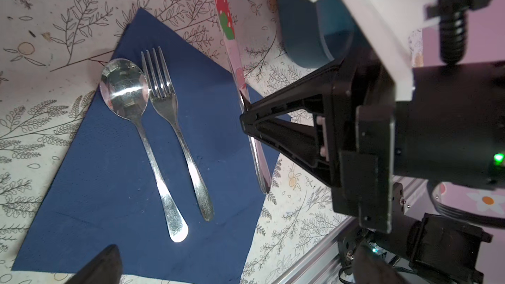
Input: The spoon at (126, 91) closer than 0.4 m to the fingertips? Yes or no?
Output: Yes
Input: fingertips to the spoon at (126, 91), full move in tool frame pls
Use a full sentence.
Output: In the end effector's own frame, reaching the spoon at (126, 91) takes a move of 8.6 cm to the left, 2.5 cm up and 11.7 cm forward.
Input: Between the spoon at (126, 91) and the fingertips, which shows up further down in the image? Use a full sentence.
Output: The fingertips are further down in the image.
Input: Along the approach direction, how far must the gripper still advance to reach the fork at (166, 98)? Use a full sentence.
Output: In the gripper's forward direction, the gap from the tips to the fork at (166, 98) measures 14.0 cm.
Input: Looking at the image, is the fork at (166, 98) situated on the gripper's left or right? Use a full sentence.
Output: The fork at (166, 98) is positioned to the gripper's left.
